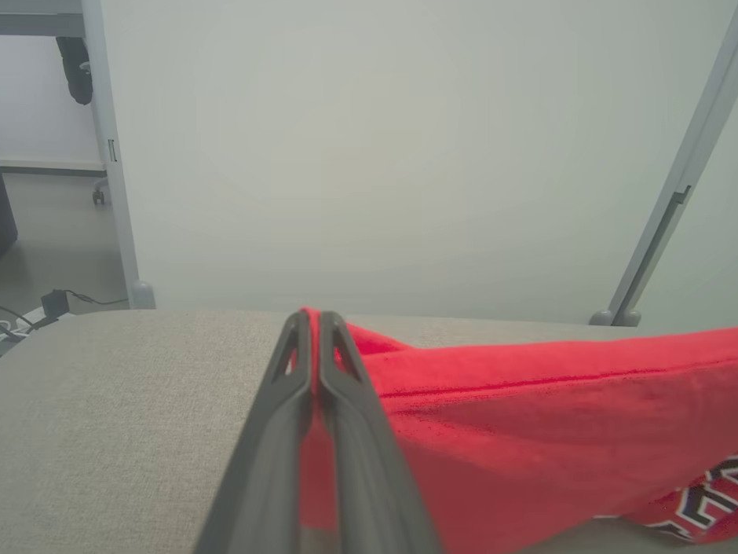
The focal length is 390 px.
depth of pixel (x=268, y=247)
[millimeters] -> 700 millimeters
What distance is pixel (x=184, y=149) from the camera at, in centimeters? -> 60.3 centimeters
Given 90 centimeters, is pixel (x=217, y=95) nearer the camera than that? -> yes
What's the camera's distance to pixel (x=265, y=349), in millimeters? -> 374 millimeters
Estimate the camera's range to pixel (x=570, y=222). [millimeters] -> 745 millimeters
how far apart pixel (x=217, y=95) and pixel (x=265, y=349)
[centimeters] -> 42.7 centimeters
